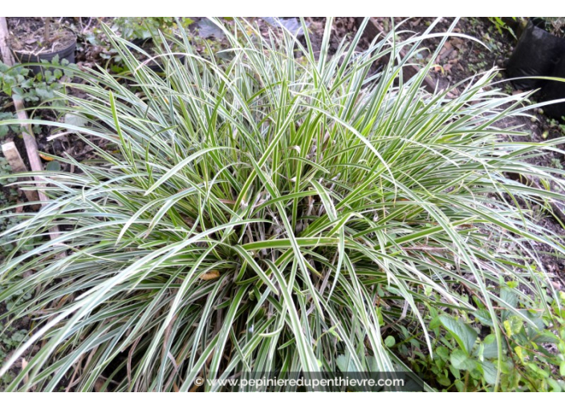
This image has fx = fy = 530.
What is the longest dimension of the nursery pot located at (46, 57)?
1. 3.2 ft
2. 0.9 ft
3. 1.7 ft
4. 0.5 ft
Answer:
4
